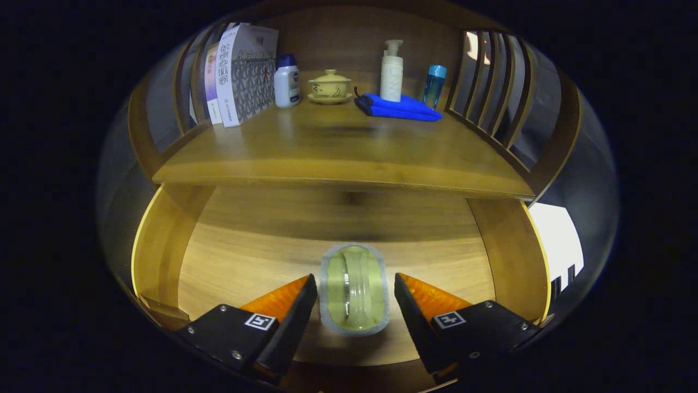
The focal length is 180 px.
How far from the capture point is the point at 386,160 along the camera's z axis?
0.166 m

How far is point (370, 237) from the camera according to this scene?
23.5cm

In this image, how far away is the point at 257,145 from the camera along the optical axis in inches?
6.92

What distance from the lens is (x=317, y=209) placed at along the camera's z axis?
25.9 centimetres

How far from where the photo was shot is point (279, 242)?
0.219 metres

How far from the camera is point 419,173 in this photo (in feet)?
0.513

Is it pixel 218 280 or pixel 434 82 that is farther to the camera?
pixel 434 82

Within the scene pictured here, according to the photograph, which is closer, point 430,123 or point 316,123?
point 316,123

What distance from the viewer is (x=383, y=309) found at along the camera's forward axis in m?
0.145

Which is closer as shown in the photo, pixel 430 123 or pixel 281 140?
pixel 281 140

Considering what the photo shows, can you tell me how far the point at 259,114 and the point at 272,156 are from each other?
184 mm

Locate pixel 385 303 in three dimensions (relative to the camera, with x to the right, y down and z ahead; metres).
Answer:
(0.032, 0.114, 0.151)

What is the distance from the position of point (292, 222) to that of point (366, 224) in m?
0.104

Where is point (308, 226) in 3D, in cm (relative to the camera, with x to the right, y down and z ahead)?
(-6.2, 3.6, 23.8)

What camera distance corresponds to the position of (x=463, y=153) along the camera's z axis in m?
0.198

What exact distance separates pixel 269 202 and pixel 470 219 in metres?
0.339

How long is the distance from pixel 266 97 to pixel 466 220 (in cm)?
46.1

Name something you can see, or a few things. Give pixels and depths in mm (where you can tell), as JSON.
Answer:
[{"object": "slim bottle", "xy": [435, 85], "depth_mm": 250}, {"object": "pale green dish", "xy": [355, 295]}, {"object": "pump bottle", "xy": [392, 70]}, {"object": "folded cloth", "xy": [401, 108], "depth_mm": 248}, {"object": "open drawer", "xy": [229, 261], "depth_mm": 188}, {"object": "lidded cup", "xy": [330, 87], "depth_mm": 247}]
